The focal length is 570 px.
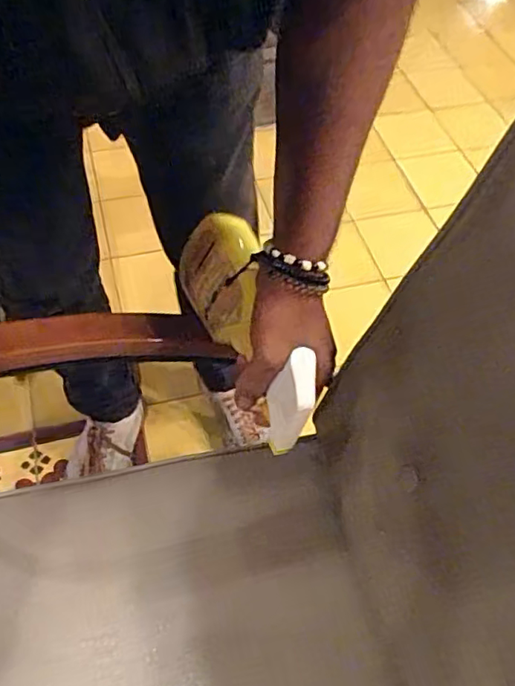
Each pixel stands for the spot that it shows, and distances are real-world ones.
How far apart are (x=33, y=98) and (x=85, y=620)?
557 millimetres

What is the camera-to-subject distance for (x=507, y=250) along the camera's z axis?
16.77 inches

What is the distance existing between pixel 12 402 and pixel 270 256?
836 millimetres

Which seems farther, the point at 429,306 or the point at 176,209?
the point at 176,209

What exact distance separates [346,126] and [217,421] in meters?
0.731

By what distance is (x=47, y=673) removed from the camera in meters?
0.566

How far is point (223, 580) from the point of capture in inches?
25.82

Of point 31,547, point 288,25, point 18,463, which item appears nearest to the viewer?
point 288,25

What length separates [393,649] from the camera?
1.817 ft

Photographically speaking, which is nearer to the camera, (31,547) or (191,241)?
(191,241)

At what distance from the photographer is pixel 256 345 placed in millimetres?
450

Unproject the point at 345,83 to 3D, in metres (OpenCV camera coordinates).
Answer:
(0.059, -0.175, 0.393)

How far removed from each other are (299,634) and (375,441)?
23.5 centimetres

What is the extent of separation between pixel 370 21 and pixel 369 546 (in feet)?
1.558

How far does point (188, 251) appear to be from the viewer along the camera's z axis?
0.561 meters

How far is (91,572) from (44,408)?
1.738 feet

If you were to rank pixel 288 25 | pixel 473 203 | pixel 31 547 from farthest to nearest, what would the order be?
pixel 31 547, pixel 473 203, pixel 288 25

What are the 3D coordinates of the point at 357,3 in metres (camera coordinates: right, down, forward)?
(0.064, -0.216, 0.371)

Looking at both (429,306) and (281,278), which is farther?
(429,306)

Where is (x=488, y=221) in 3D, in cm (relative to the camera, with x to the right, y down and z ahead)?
(17.4, -9.1, 43.7)

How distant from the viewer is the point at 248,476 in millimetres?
689

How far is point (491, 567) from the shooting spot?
456mm

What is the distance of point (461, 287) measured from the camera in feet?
1.555
